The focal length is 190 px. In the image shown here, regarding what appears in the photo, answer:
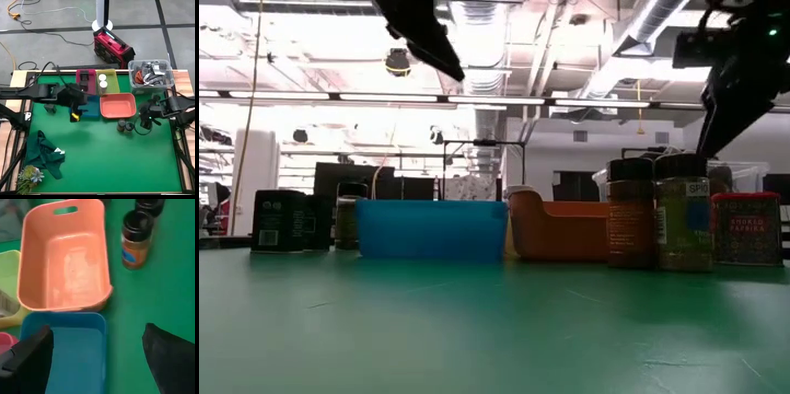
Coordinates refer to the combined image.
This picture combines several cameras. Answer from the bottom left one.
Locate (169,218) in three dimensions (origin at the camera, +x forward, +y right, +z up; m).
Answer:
(0.409, 0.147, 0.160)

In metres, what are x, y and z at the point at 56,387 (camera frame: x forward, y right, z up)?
(0.309, -0.068, -0.151)

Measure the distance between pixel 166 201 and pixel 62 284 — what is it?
286mm

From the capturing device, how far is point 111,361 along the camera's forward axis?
0.316 m

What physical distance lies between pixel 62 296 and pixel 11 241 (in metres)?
0.199

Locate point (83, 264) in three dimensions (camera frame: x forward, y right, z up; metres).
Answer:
(0.387, -0.029, 0.064)

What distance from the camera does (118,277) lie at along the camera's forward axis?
0.371m

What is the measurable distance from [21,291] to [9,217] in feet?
0.614

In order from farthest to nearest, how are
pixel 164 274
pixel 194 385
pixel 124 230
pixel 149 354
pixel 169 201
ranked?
pixel 169 201, pixel 164 274, pixel 124 230, pixel 149 354, pixel 194 385

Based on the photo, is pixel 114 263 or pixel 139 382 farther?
pixel 114 263

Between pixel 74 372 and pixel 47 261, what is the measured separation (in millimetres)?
229

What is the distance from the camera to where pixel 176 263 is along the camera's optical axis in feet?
1.208

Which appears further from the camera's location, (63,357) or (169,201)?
(169,201)

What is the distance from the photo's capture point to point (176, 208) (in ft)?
1.367

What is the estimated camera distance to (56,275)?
0.385 m

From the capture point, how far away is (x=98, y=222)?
0.383 m

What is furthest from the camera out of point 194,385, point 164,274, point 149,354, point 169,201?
point 169,201

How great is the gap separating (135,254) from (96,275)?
0.085m

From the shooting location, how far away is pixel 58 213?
0.397 meters

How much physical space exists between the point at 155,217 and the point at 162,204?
20 mm

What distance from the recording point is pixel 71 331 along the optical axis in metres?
0.341

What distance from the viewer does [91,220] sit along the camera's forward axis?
0.386 meters
